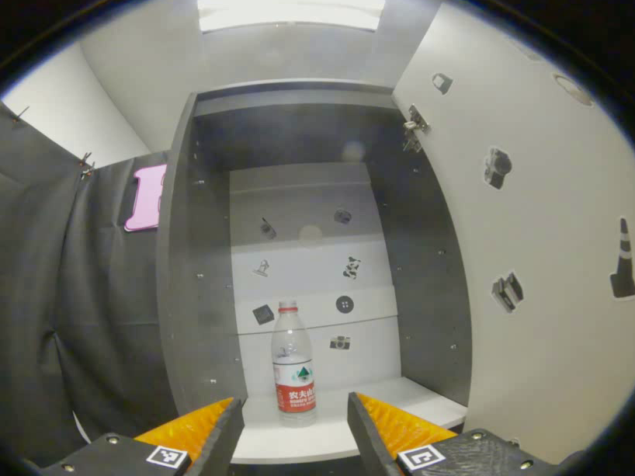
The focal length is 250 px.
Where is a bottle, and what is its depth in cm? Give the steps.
Position in the image: (292, 342)
Opposite edges: (273, 365), (312, 361)
Apparent size = sqrt((312 - 273)**2 + (365 - 361)**2) = 39 px
Physical size ~ 5.9 cm
Distance from the camera = focal length * physical size / apparent size = 250 * 5.9 / 39 = 37.8 cm
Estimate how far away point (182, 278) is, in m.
0.282
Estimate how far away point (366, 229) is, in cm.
59.4
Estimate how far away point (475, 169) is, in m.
0.229
